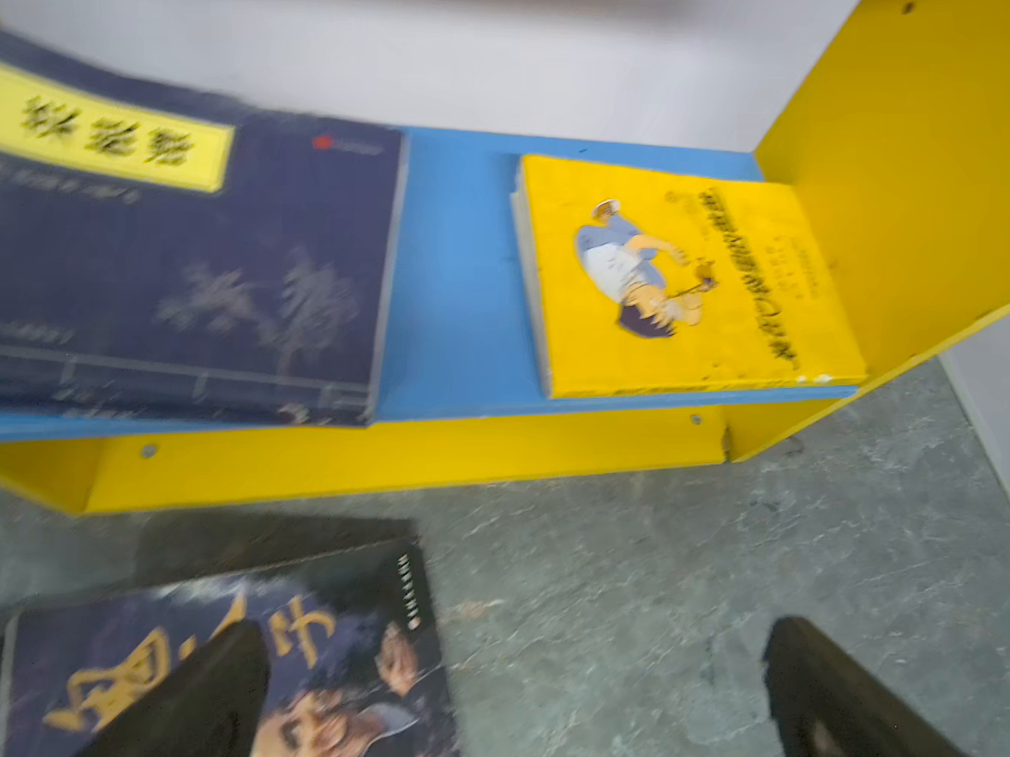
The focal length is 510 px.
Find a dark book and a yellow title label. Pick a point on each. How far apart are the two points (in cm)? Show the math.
Dark book: at (140, 248), depth: about 22.2 cm
Yellow title label: at (35, 120), depth: about 22.1 cm
Gap across the image: about 7.0 cm
Depth gap = 22.2 - 22.1 = 0.1 cm
Distance = sqrt(gap across the image^2 + depth gap^2) = sqrt(7.0^2 + 0.1^2) = 7.0 cm
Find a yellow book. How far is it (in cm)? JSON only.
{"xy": [674, 269], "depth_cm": 32.0}
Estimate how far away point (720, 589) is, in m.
0.399
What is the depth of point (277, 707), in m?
0.277
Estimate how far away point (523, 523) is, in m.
0.394
